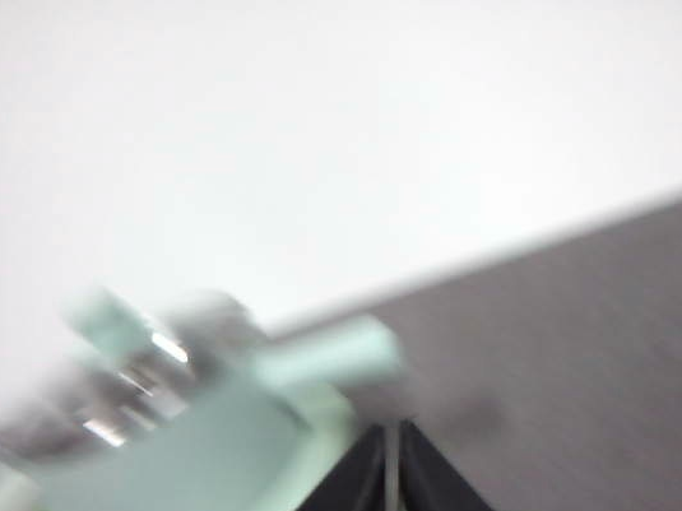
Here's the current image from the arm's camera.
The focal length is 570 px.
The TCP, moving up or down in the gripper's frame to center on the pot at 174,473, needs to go 0.122 m down.
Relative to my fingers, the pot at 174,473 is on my left.
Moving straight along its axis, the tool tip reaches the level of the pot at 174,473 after 0.148 m.
